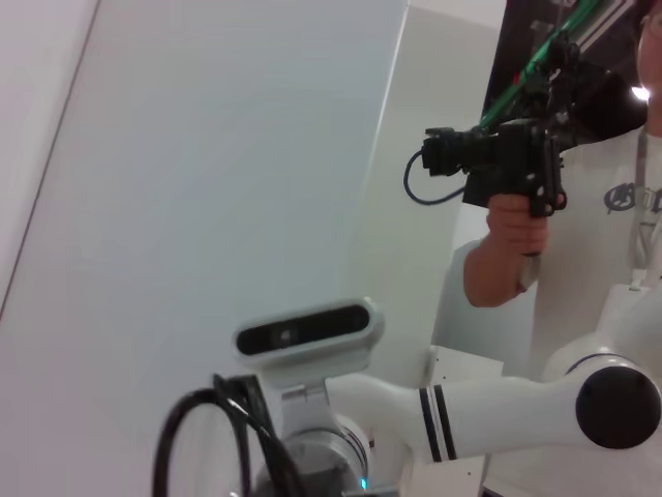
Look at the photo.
Input: What distance is there between the person at x=579, y=270 and pixel x=374, y=239?
Output: 96 centimeters
Input: In this image, which is closer: the person at x=579, y=270 or pixel x=472, y=36?
Output: the person at x=579, y=270
Input: How distant is pixel x=472, y=36 from pixel x=200, y=16?
Output: 149 centimeters
Input: Depth reading at pixel x=438, y=60?
Output: 209 centimeters
Input: Depth of pixel x=374, y=239 from the viewer?
Output: 196 centimeters
Input: Pixel x=649, y=268 or pixel x=471, y=121, which one's closer?
Output: pixel x=649, y=268
